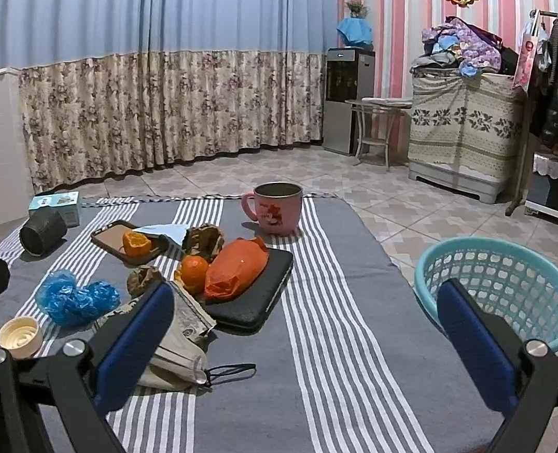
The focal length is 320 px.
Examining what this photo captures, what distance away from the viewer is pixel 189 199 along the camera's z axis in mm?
635

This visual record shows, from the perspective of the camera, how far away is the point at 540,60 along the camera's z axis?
1203 mm

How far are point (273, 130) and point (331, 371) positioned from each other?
290.3cm

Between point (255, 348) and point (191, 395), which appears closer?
point (191, 395)

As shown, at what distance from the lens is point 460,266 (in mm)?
458

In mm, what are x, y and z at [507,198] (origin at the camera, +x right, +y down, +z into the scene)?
(1629, -157, 1862)

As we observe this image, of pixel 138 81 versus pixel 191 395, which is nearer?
pixel 191 395

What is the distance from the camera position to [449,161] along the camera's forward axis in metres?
1.96

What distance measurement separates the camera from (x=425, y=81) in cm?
191.5

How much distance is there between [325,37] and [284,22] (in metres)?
0.53

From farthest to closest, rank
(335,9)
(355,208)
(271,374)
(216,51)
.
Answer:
(335,9) → (216,51) → (355,208) → (271,374)

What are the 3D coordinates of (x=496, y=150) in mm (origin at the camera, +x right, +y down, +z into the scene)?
(1394, -457, 1664)

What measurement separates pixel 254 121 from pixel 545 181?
2.47 meters

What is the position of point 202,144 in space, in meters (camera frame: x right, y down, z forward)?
(-0.672, -0.698, 2.657)

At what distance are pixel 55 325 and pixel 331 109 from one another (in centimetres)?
305.1

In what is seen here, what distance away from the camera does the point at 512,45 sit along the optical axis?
1.62 metres

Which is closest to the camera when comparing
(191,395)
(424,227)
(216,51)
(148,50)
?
(191,395)

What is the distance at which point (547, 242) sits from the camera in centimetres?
131.1

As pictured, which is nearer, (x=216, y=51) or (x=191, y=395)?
(x=191, y=395)

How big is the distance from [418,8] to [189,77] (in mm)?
2089

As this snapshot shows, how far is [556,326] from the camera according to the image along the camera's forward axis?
29.1 centimetres

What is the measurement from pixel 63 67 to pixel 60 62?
0.150ft

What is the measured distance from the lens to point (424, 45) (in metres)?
1.92
